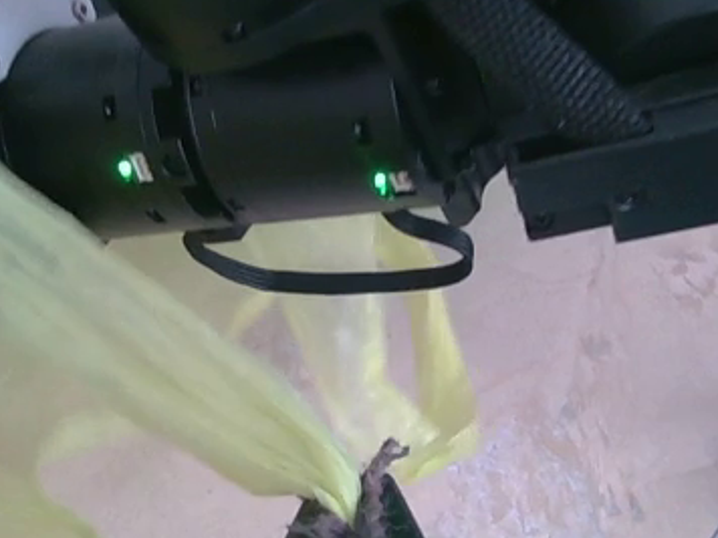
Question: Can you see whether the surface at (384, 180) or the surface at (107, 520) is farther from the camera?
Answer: The surface at (107, 520)

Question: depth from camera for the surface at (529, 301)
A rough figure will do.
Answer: 20in

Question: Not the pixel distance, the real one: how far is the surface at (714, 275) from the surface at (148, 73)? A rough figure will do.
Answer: 20in

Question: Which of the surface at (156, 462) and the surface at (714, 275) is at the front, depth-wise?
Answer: The surface at (156, 462)

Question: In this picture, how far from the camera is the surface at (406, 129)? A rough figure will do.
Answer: 6in

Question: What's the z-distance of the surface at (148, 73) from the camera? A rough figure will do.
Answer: 7in

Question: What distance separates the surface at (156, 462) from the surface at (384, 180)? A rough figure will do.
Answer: 10in

